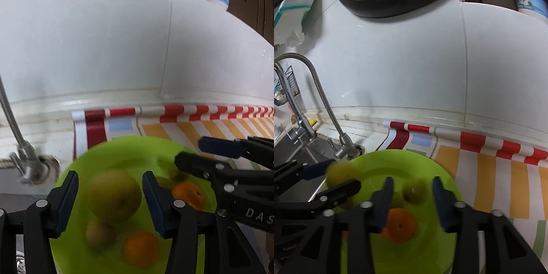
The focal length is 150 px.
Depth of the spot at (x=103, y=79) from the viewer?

0.224 m

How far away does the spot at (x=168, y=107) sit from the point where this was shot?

0.265 m

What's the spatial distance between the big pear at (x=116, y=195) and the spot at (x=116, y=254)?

0.083 m

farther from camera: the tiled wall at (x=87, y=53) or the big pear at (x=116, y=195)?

the tiled wall

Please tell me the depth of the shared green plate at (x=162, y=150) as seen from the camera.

0.215 m

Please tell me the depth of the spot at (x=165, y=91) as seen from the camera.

0.273 m

